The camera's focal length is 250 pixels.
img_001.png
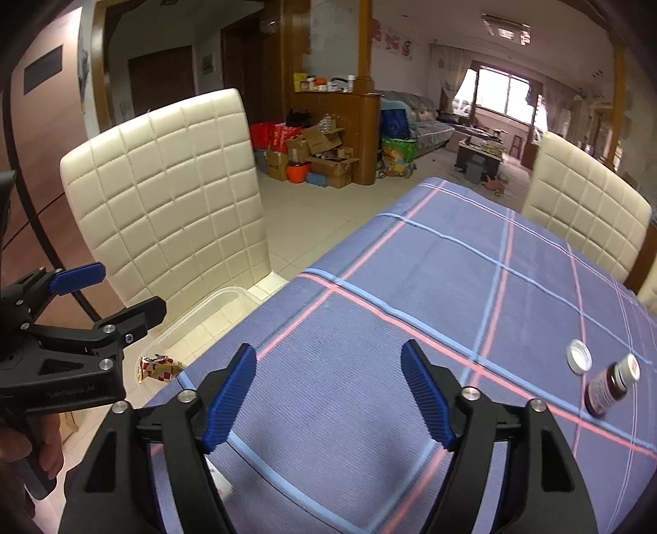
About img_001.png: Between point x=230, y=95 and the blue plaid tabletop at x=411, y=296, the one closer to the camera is the blue plaid tabletop at x=411, y=296.
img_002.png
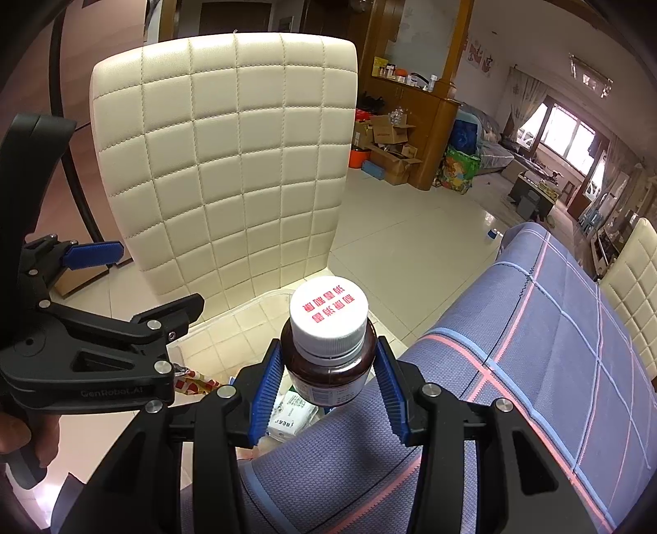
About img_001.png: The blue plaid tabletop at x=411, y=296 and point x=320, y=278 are 9.4cm apart.
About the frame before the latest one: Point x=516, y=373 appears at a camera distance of 17.4cm.
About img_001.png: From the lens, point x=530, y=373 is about 17.1cm away.
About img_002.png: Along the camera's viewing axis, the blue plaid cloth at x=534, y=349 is 16.7cm out.
